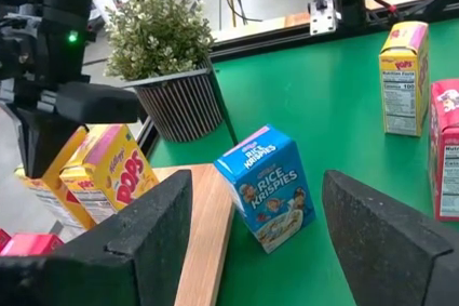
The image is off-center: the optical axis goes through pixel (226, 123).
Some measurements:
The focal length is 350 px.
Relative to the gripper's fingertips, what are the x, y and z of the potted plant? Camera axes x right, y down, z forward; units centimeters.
(-10.0, -13.6, 38.1)
